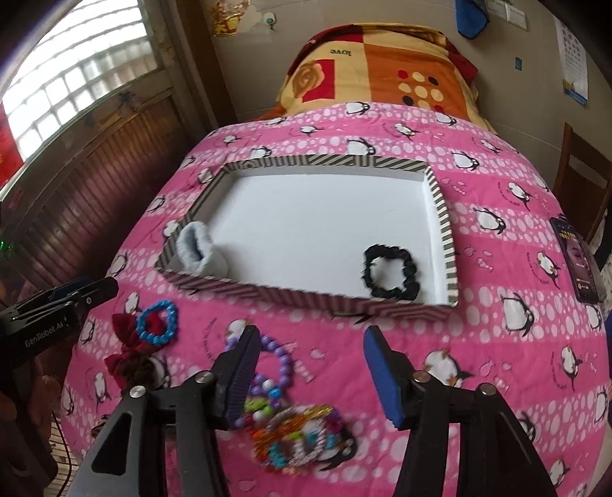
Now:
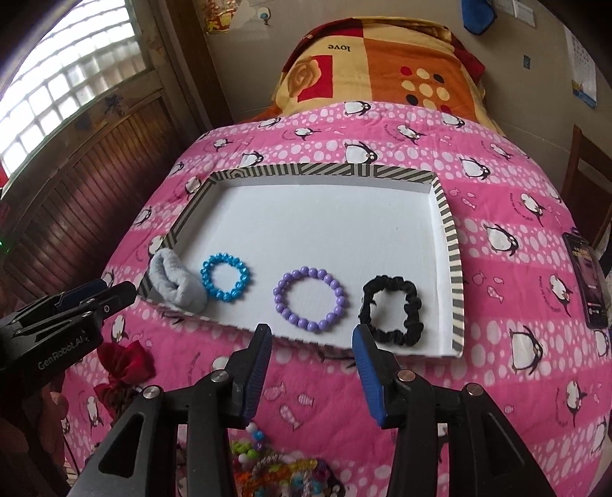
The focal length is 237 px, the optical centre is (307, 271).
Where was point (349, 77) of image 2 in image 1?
[350, 80]
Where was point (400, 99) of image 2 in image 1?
[397, 100]
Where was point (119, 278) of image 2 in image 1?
[133, 259]
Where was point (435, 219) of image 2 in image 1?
[428, 202]
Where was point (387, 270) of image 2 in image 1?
[385, 242]
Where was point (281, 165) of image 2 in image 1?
[290, 156]
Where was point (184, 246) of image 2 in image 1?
hidden
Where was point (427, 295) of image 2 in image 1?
[422, 262]
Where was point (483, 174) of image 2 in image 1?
[472, 166]
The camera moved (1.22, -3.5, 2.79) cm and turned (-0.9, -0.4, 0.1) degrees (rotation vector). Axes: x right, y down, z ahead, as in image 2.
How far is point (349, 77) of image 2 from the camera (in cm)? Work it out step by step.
Match in image 1: (350, 80)
Lens distortion: too large to triangulate
Estimated depth ≈ 38.3 cm
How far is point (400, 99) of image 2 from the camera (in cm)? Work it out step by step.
Match in image 1: (397, 100)
Lens distortion: too large to triangulate
Estimated depth ≈ 36.2 cm
